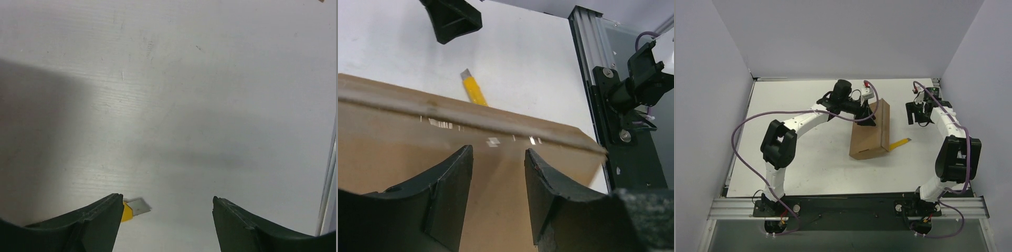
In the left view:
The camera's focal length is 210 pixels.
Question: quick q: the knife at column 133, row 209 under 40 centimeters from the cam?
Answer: yep

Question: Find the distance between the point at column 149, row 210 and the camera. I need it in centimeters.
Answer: Roughly 24.0 centimeters from the viewpoint.

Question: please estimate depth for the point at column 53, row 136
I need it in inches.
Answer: 8.7 inches.

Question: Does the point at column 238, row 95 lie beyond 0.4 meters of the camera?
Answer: nope

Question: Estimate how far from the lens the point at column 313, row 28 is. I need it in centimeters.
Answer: Roughly 22.5 centimeters.

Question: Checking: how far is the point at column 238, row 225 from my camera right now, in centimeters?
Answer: 8.7 centimeters.

